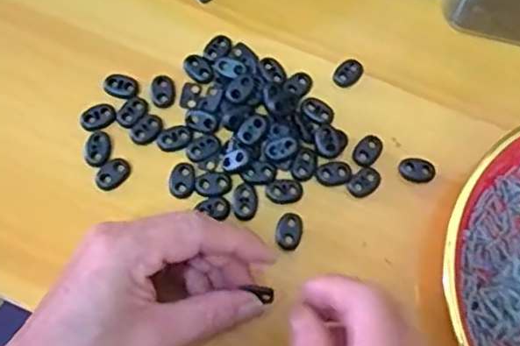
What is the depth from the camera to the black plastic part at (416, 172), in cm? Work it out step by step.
Opposite edges: (398, 165), (435, 175)
Physical size across the line of sight ~ 2.4 cm
Size in the image = sqrt((435 - 398)**2 + (175 - 165)**2) = 38 px
Focal length ~ 690 px
Distance = focal length * physical size / size in the image = 690 * 2.4 / 38 = 43.6 cm
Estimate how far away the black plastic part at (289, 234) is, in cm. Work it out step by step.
Opposite edges: (289, 212), (289, 251)
Physical size across the line of sight ~ 2.3 cm
Size in the image = 251 - 212 = 39 px
Distance = focal length * physical size / size in the image = 690 * 2.3 / 39 = 40.7 cm
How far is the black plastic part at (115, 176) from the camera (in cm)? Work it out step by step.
Opposite edges: (95, 174), (130, 174)
Physical size across the line of sight ~ 2.1 cm
Size in the image = 130 - 95 = 35 px
Distance = focal length * physical size / size in the image = 690 * 2.1 / 35 = 41.4 cm
